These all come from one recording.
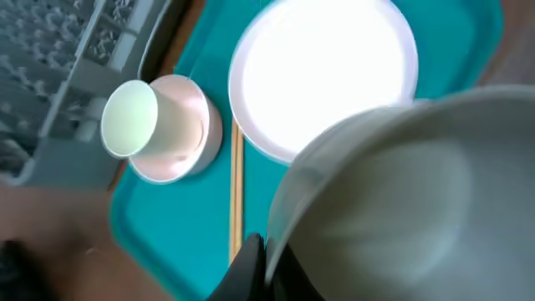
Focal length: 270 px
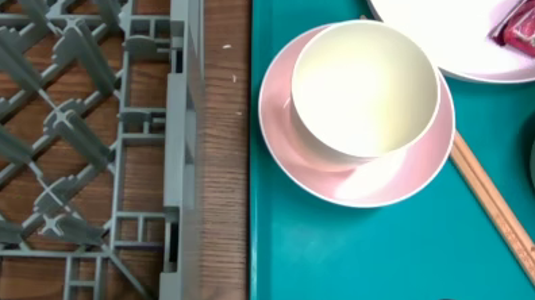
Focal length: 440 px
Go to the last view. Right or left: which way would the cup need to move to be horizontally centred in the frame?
Left
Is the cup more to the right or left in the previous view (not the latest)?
Left
